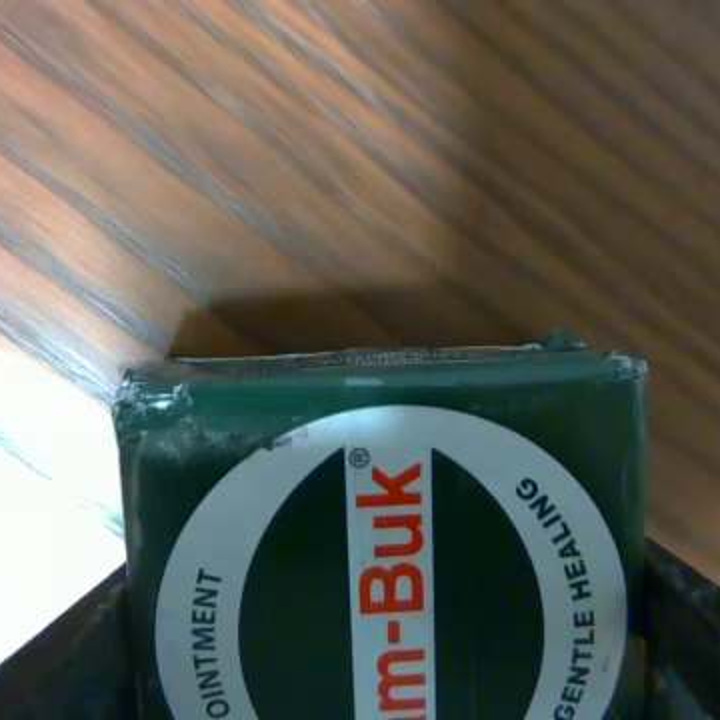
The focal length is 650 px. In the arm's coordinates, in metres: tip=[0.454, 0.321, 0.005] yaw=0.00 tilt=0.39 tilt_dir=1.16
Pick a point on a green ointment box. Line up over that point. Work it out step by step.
Green ointment box: at (385, 519)
Going straight down, the gripper lands at: (364, 595)
Gap right in the picture: about -0.002 m
Gap up in the picture: about 0.018 m
Picture right, in the arm's axes = (cos(yaw), sin(yaw)) = (cos(0.00), sin(0.00)) = (1.000, 0.000)
Picture up, in the arm's axes = (-sin(yaw), cos(yaw)) = (0.000, 1.000)
Move = gap right * picture right + gap up * picture up = -0.002 * (1.000, 0.000) + 0.018 * (0.000, 1.000) = (-0.002, 0.018) m
Target = tip + move = (0.454, 0.321) + (-0.002, 0.018) = (0.452, 0.339) m
Distance to move = sqrt((-0.002)^2 + 0.018^2) = 0.018 m
Already lined up (within 0.02 m)? 0.018 < 0.02, so yes
